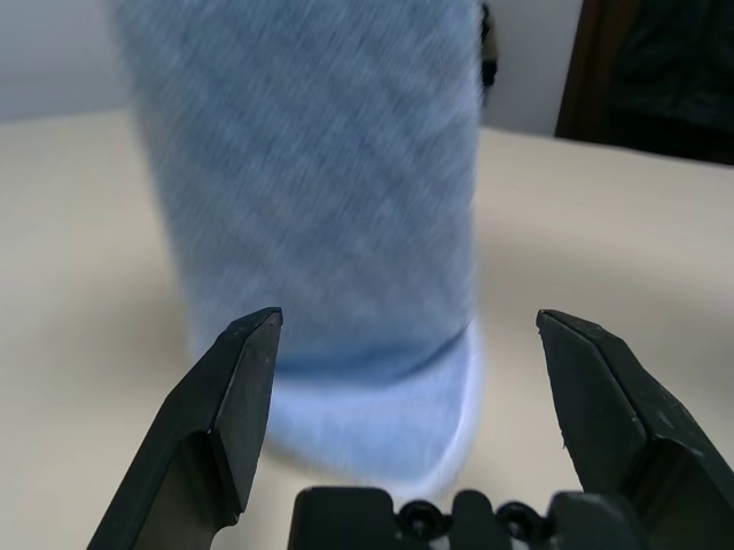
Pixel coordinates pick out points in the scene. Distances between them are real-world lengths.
Distance (the spot at pixel column 157, row 481, the spot at pixel column 528, row 523):
5.1 centimetres
distance from camera to the spot at pixel column 232, row 387:
7.9 centimetres
d(the spot at pixel column 653, row 520, the spot at pixel column 232, row 387):
7.5 centimetres
the spot at pixel column 679, row 481 ↔ the spot at pixel column 190, row 457 distance:
7.6 centimetres
depth to the spot at pixel column 653, row 520:
7.5 centimetres
